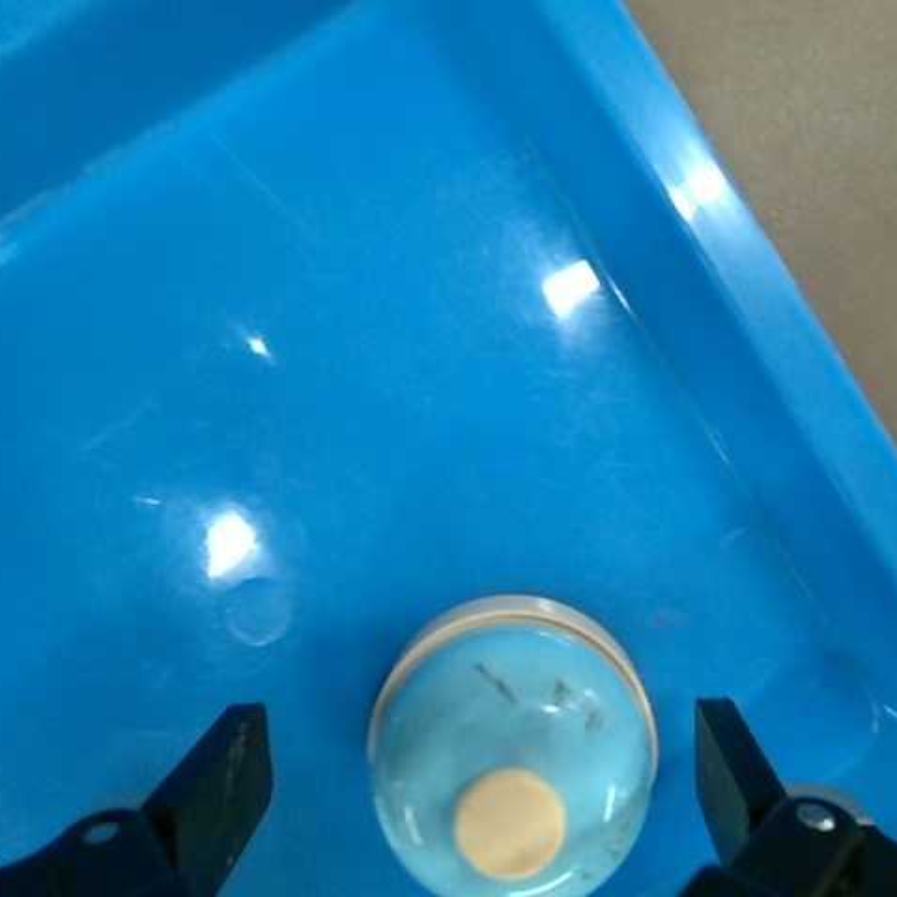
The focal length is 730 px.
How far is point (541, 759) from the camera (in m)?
0.142
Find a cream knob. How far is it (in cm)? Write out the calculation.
Location: (511, 826)
Edges: (471, 786), (549, 864)
Size in pixels = √((549 - 471)² + (864 - 786)²) = 110 px
Actual size ≈ 2.1 cm
Distance = focal length · actual size / size in pixels = 730 · 2.1 / 110 = 13.9 cm
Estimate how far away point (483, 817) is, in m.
0.137
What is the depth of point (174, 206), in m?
0.172
